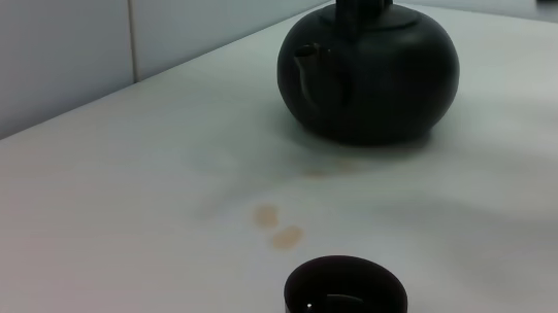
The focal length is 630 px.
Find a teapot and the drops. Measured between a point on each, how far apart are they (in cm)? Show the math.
Teapot: at (368, 71), depth ≈ 39.8 cm
Drops: at (284, 236), depth ≈ 35.0 cm
Difference in the image plane ≈ 10.7 cm
Depth difference = 39.8 - 35.0 = 4.8 cm
Straight-line distance = √(difference in the image plane² + depth difference²) = √(10.7² + 4.8²) = 11.7 cm
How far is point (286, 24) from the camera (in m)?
0.762
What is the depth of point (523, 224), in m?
0.359
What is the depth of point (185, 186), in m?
0.403
